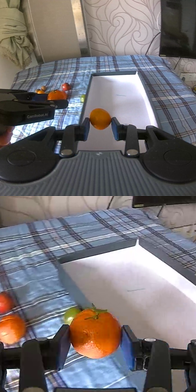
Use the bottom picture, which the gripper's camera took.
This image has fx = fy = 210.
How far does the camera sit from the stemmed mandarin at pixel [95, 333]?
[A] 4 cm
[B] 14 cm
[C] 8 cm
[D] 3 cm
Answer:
B
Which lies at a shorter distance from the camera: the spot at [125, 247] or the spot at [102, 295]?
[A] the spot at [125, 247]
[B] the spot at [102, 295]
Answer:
B
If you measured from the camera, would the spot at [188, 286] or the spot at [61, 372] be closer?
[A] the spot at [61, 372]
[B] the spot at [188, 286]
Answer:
A
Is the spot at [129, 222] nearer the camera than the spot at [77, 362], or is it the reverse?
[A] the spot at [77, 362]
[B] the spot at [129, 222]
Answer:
A
